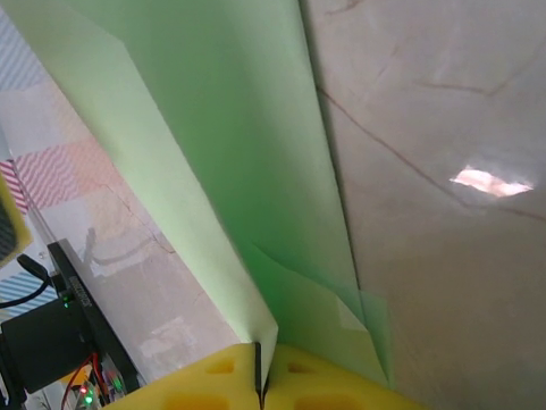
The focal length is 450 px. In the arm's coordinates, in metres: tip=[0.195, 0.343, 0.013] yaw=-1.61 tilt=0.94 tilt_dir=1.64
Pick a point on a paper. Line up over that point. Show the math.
Paper: pixel (166, 31)
Spot straight below the gripper: (287, 352)
Error right in the image: about -0.017 m
Error up in the image: about 0.065 m
Image right, in the arm's axes = (cos(yaw), sin(yaw)) = (cos(-1.61), sin(-1.61)) = (-0.039, -0.999)
Image up, in the arm's axes = (-sin(yaw), cos(yaw)) = (0.999, -0.039)
Move = error right * image right + error up * image up = -0.017 * (-0.039, -0.999) + 0.065 * (0.999, -0.039) = (0.066, 0.014) m
New position = tip + move = (0.195, 0.343) + (0.066, 0.014) = (0.261, 0.357) m
Length of the move = sqrt(0.066^2 + 0.014^2) = 0.067 m
Lined up already (within 0.02 m)? 0.067 >= 0.02, so no
